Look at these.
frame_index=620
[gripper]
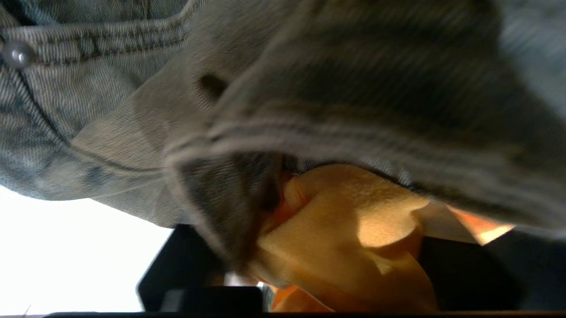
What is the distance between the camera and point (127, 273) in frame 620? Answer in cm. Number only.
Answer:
44.7
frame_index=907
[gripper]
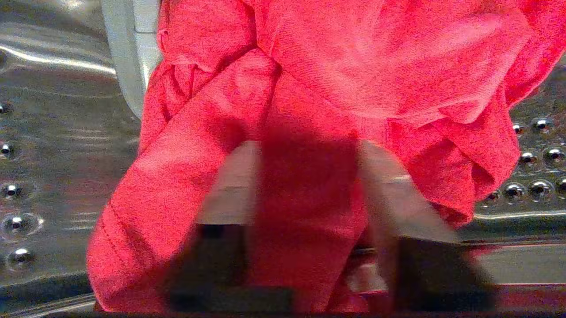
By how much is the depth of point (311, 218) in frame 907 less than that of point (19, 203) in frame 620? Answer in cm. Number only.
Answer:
26.9
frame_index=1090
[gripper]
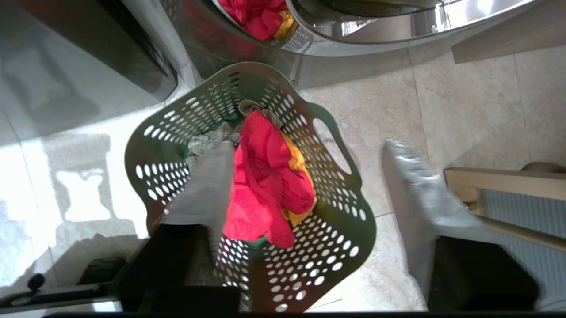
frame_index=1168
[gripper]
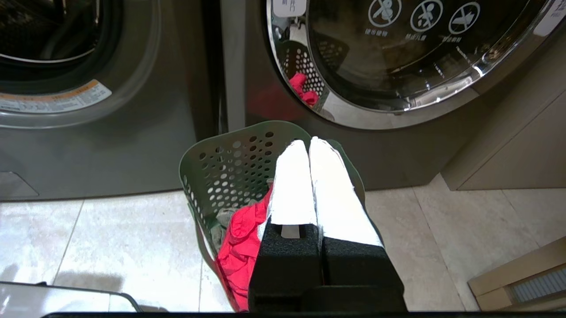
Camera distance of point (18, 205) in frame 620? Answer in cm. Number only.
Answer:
38.4
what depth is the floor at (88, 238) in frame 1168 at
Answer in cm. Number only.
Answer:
74.3
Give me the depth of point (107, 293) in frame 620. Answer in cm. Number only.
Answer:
44.1
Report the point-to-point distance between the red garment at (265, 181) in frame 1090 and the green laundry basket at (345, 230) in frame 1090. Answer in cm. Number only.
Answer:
18.5
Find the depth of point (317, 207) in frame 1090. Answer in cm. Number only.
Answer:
68.7
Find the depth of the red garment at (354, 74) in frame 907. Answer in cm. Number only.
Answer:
11.1
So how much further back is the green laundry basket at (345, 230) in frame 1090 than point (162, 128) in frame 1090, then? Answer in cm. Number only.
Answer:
7.9
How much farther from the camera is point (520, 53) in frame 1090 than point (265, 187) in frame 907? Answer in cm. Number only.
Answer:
77.9
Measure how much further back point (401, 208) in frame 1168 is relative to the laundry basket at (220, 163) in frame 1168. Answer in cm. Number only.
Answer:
28.4
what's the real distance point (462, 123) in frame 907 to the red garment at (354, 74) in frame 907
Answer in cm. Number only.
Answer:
4.9
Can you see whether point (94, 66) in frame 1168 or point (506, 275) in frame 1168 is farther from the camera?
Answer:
point (506, 275) in frame 1168
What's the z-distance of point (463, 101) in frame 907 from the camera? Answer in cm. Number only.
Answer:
11.0
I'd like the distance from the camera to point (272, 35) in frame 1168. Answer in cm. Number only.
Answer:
47.0
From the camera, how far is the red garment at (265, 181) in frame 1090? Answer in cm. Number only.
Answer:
54.2
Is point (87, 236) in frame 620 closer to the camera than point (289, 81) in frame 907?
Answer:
no
